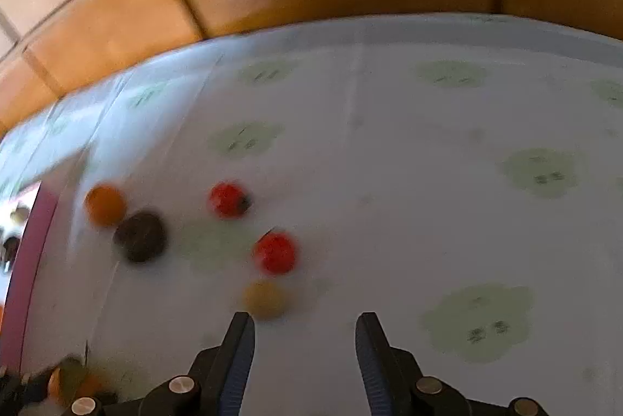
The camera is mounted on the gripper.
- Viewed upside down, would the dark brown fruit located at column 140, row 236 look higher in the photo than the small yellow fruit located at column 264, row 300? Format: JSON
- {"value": "no"}
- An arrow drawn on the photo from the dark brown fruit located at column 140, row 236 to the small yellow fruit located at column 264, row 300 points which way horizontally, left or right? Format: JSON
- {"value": "right"}
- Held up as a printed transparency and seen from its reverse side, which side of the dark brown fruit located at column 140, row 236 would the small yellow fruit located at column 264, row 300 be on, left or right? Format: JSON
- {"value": "left"}
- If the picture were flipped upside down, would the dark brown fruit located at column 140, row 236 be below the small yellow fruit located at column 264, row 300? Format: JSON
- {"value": "yes"}
